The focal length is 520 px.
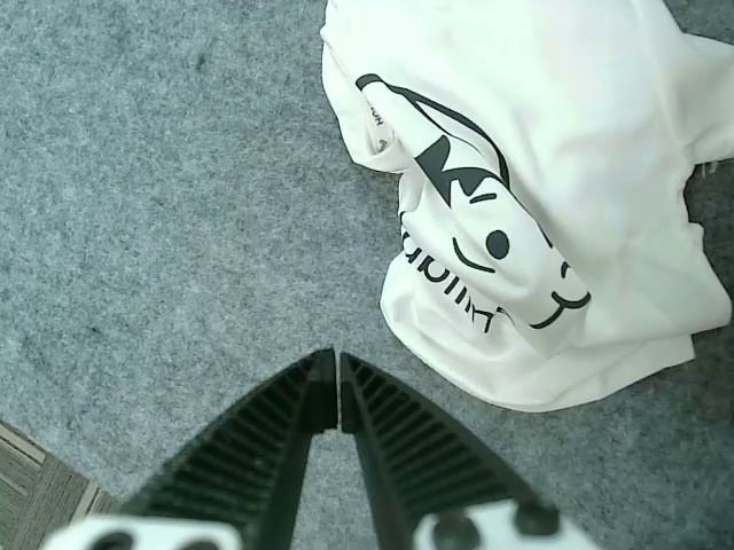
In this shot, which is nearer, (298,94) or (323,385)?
(323,385)

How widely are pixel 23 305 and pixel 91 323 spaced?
4.6 cm

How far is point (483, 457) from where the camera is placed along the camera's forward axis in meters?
0.092

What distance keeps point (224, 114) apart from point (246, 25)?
4.7 cm

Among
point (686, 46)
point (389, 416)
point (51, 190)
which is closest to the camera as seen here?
point (389, 416)

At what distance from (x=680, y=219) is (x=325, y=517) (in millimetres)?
215

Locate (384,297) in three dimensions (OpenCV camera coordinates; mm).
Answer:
(9, 10, 242)

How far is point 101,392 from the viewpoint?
0.291 metres

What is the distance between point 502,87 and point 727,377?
161 mm

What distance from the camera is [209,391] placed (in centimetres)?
27.9

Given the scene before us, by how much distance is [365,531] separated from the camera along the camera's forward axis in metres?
0.262

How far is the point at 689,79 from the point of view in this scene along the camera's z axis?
20.1cm

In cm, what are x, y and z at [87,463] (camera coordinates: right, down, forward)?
(-15.6, 10.6, 29.2)

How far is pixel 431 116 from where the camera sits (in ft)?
0.692

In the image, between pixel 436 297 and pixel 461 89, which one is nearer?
pixel 461 89

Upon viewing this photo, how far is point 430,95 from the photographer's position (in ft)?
0.690

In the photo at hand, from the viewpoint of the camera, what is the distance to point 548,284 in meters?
0.175

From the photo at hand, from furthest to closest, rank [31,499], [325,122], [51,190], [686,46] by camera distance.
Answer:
[31,499] > [51,190] > [325,122] > [686,46]

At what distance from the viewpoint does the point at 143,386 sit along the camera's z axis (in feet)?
0.938

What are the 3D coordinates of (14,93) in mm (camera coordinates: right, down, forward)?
(-205, -107, 302)

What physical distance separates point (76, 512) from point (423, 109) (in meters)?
1.238

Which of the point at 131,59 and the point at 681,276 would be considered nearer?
the point at 681,276

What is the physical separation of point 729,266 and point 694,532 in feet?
0.394
